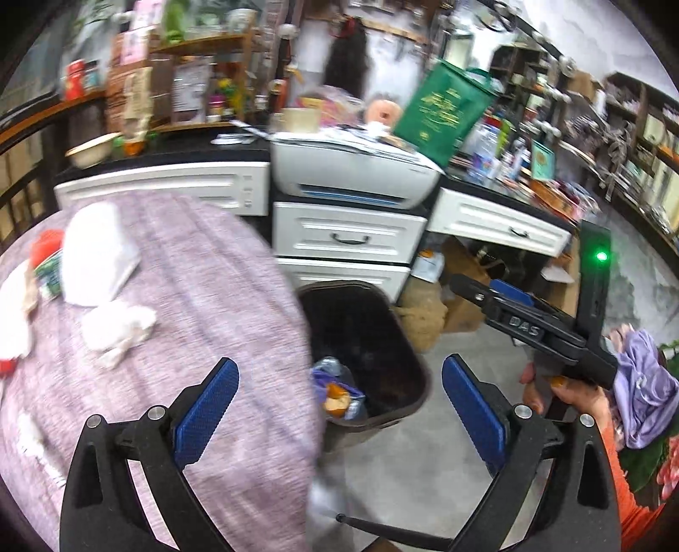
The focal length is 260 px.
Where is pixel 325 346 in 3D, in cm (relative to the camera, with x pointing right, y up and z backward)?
(-3.9, -16.3, -67.5)

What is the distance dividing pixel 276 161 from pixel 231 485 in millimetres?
601

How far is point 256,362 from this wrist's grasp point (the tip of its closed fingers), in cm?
10.9

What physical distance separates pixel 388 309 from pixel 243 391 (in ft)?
1.24

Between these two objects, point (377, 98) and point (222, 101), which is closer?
point (222, 101)

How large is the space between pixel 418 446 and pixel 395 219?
0.79 meters

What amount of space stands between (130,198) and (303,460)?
542mm

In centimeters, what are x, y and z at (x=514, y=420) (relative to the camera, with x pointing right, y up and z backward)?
(5.6, -4.3, -6.1)

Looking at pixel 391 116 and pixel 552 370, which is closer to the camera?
pixel 552 370

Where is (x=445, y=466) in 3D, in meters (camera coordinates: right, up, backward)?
(0.384, -0.665, -0.730)

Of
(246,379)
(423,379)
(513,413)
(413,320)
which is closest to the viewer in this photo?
(513,413)

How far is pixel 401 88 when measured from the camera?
2.550 feet

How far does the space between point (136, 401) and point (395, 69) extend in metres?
1.14

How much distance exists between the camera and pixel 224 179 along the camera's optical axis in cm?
56.3

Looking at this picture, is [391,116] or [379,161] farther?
[391,116]

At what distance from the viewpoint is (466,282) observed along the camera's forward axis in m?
0.20

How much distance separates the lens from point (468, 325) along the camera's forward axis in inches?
47.21

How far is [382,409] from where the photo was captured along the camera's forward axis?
557 millimetres

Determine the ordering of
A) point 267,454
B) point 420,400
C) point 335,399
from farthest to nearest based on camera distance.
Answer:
point 335,399 > point 420,400 > point 267,454

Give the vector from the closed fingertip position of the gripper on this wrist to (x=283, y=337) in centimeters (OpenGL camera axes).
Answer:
(-5.2, -1.3, -10.1)

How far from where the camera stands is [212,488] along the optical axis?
0.399ft

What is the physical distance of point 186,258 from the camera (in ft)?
0.93

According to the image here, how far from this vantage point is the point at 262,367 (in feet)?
0.67

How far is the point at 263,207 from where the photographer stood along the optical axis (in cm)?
63.4

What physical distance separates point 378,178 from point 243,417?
573 mm

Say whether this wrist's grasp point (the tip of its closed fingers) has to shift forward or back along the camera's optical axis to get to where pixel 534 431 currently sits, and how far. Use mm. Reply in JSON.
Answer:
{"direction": "back", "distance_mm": 77}

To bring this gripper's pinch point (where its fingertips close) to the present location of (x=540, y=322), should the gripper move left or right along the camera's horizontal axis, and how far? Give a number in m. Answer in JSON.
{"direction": "right", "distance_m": 0.132}
